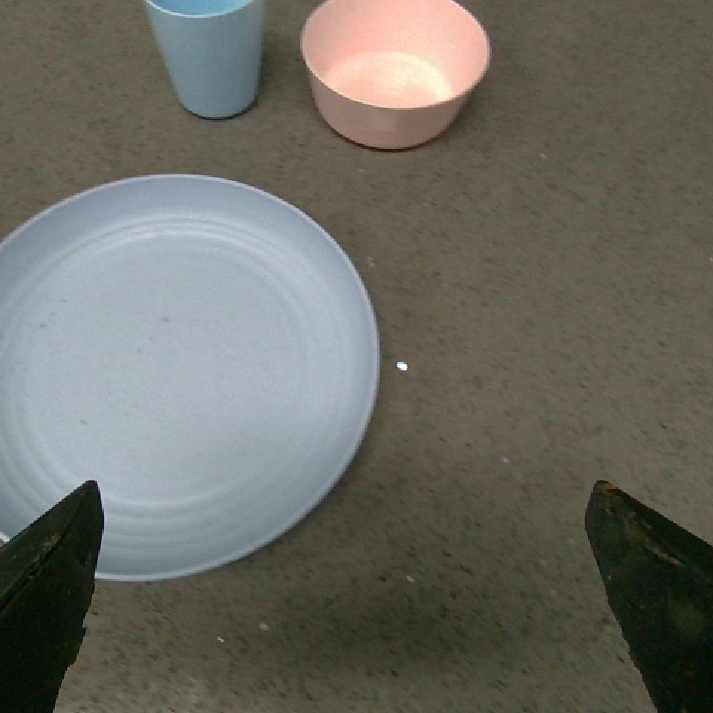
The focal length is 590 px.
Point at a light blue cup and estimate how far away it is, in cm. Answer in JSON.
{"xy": [205, 51], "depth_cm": 35.2}
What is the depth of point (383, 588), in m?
0.27
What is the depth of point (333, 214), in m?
0.37
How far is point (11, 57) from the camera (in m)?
0.44
